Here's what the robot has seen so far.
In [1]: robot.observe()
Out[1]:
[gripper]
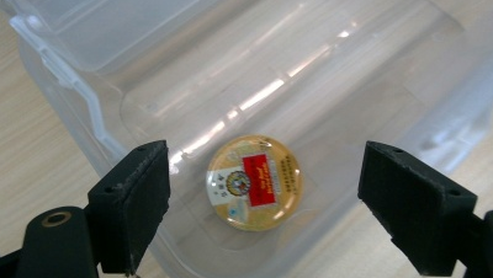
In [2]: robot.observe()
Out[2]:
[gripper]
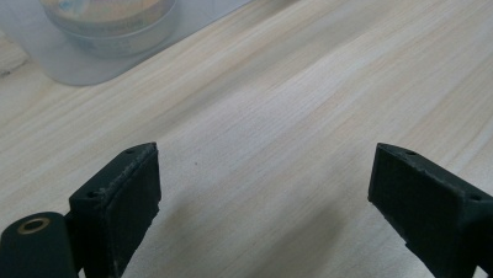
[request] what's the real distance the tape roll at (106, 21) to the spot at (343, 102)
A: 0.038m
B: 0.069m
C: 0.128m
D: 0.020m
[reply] C
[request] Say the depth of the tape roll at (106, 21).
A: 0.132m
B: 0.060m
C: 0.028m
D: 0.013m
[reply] A
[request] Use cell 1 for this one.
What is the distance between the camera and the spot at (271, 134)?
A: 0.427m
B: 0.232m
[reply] B
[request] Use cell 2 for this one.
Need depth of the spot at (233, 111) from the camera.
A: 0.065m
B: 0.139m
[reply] B
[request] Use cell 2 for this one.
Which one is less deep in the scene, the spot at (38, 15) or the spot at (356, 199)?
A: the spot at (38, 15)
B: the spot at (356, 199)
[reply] B
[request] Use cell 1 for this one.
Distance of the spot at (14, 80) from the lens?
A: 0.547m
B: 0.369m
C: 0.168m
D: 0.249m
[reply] D
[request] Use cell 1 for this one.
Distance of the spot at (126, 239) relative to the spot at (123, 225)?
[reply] 0.004m
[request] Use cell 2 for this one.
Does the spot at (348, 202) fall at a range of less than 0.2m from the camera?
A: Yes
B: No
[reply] A
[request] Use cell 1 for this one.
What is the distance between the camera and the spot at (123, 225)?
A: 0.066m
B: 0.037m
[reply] A
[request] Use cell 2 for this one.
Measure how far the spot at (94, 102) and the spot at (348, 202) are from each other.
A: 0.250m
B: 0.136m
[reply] B
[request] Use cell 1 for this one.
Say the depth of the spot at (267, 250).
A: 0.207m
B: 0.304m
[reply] A
